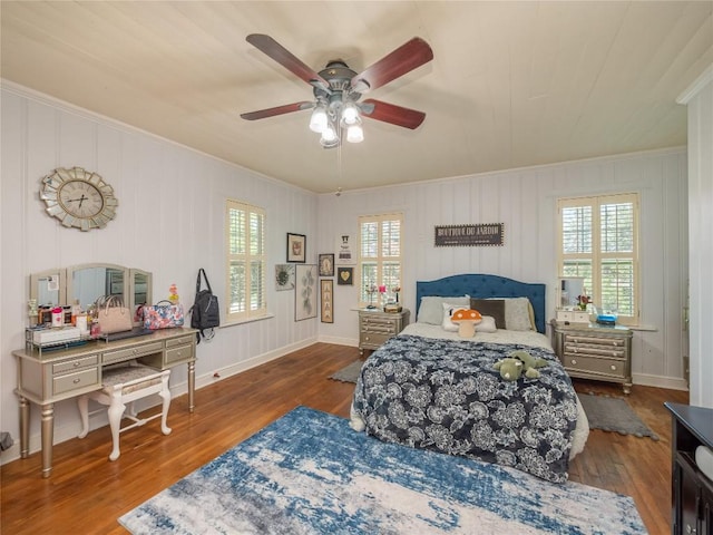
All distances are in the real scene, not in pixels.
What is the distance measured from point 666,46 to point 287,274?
4.60m

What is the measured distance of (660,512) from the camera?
182 cm

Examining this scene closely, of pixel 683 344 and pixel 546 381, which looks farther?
pixel 683 344

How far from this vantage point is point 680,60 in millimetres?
2020

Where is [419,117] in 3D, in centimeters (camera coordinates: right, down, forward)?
(42, -101, 210)

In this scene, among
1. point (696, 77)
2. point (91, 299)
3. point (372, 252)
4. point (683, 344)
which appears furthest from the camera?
point (372, 252)

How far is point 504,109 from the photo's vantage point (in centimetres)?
266

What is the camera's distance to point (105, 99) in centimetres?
251

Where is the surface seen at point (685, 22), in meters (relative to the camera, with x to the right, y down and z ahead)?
(1.79, -1.33, 1.70)

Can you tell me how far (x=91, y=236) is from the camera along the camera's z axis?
9.04 ft

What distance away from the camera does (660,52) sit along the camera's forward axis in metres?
1.95

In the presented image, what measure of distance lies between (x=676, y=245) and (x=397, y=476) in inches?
160

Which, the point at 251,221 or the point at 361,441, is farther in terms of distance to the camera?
the point at 251,221

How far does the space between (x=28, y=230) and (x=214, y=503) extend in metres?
2.43

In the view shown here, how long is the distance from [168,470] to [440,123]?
3561 mm

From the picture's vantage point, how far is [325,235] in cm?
578

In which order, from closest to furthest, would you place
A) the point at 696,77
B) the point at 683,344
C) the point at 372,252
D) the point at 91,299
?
the point at 696,77
the point at 91,299
the point at 683,344
the point at 372,252

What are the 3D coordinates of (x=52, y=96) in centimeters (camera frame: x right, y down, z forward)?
(-239, -135, 246)

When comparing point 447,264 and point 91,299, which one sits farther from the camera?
point 447,264

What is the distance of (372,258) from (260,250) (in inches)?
73.6

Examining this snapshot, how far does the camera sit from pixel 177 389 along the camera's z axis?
3436mm

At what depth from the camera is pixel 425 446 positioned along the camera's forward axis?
247cm

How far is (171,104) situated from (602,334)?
194 inches
